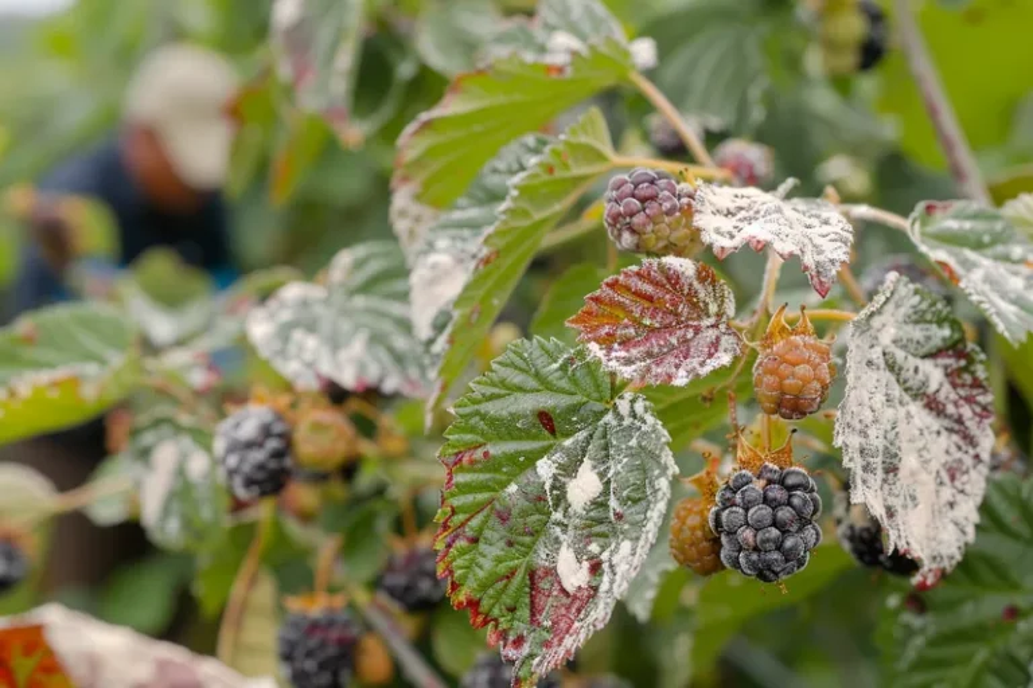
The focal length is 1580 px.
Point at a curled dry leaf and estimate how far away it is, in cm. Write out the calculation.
Location: (917, 423)
Edge pixels: (896, 273), (934, 579)
Size in the image = √((934 - 896)² + (579 - 273)²) = 308 px
Real size ≈ 6.0 cm
Distance = focal length · real size / size in the image = 1580 · 6.0 / 308 = 30.8 cm
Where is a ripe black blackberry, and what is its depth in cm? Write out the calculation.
Location: (767, 522)
Edge pixels: (753, 575), (780, 469)
Size in the image = √((780 - 753)² + (575 - 469)²) = 109 px
Real size ≈ 2.0 cm
Distance = focal length · real size / size in the image = 1580 · 2.0 / 109 = 29.0 cm
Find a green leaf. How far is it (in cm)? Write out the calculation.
Location: (548, 500)
Edge pixels: (529, 683), (566, 347)
Size in the image = √((566 - 529)² + (683 - 347)²) = 338 px
Real size ≈ 6.3 cm
Distance = focal length · real size / size in the image = 1580 · 6.3 / 338 = 29.4 cm
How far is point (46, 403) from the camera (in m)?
0.42
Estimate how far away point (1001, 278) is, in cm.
31.8
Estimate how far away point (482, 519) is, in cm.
29.4
